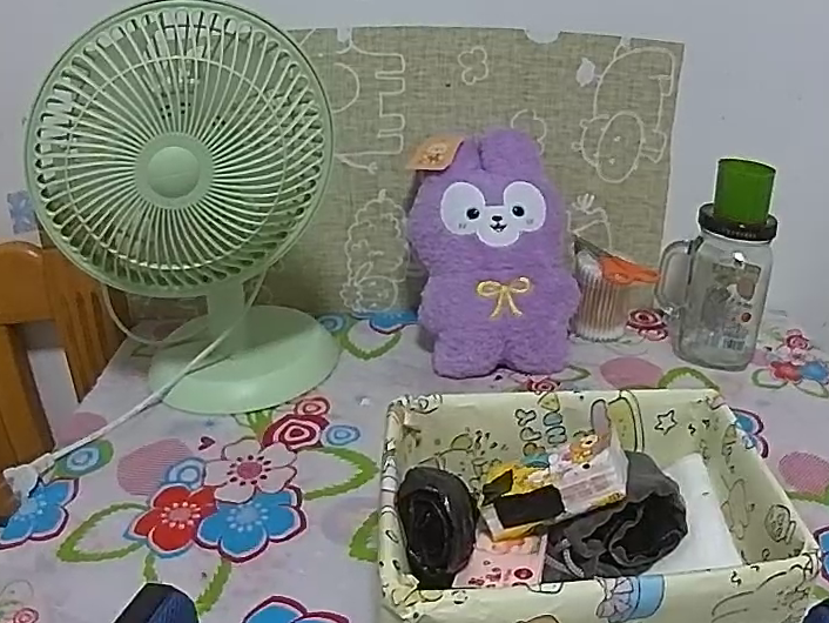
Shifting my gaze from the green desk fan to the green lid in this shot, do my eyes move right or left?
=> right
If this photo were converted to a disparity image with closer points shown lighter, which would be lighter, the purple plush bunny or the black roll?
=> the black roll
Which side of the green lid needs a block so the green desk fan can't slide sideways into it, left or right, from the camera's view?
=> left
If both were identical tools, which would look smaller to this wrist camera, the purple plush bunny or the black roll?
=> the purple plush bunny
